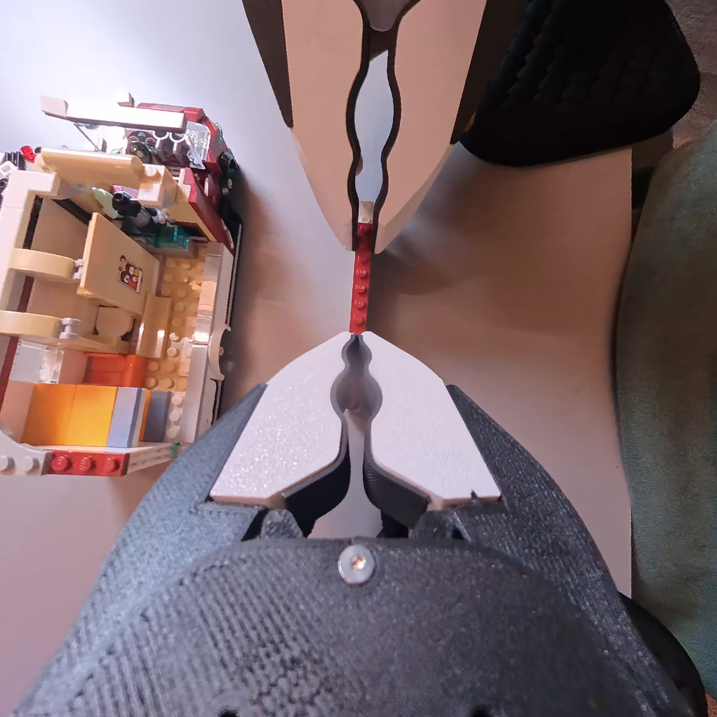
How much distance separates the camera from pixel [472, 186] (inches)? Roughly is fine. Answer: 8
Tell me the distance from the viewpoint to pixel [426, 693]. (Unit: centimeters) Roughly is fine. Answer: 4
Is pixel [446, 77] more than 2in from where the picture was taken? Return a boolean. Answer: True
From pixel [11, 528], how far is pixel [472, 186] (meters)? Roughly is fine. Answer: 0.33
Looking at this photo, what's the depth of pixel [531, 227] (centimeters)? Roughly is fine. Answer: 20
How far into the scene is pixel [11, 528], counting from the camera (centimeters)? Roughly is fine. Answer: 16
